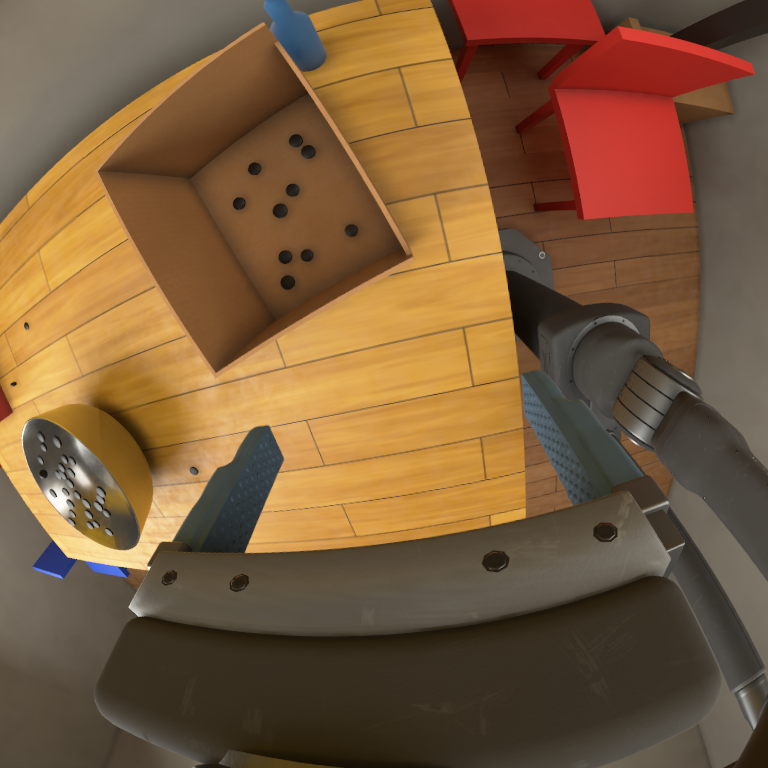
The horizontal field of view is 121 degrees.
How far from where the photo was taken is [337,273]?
2.122ft

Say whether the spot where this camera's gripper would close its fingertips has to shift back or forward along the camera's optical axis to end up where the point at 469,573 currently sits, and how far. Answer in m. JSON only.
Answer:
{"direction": "back", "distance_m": 0.099}

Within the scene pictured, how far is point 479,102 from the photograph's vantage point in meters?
1.048

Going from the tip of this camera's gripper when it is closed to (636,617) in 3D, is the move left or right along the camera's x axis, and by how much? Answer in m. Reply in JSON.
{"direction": "right", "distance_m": 0.032}

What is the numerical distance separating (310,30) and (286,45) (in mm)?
44

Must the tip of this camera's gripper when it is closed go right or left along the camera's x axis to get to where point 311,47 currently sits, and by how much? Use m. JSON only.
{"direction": "left", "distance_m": 0.122}

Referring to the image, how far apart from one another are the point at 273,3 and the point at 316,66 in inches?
8.36

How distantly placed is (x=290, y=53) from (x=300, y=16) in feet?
0.258

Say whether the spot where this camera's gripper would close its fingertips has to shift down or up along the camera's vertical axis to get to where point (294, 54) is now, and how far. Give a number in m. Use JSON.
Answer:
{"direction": "up", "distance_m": 0.553}

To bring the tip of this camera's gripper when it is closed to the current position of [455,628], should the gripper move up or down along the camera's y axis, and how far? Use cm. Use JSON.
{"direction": "down", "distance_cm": 2.3}

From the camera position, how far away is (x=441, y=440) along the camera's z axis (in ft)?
2.619

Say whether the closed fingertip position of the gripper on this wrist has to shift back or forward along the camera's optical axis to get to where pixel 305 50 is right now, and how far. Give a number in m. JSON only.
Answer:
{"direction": "forward", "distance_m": 0.248}

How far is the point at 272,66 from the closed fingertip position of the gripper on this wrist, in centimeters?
53.3

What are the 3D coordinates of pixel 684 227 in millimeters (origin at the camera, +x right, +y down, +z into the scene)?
(1383, -720, 1156)

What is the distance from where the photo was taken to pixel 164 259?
42.7 centimetres

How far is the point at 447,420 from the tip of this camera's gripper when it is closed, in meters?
0.639

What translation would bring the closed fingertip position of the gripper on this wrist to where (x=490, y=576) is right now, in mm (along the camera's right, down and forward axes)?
(13, 17, -101)

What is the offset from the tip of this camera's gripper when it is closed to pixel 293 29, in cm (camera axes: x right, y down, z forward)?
(-13.8, -53.8, 18.7)

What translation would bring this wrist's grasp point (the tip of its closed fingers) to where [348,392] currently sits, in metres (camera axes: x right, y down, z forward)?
(-0.079, 0.002, 0.604)

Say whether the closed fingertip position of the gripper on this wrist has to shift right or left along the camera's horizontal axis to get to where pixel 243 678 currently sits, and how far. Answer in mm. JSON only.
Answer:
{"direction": "left", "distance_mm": 27}
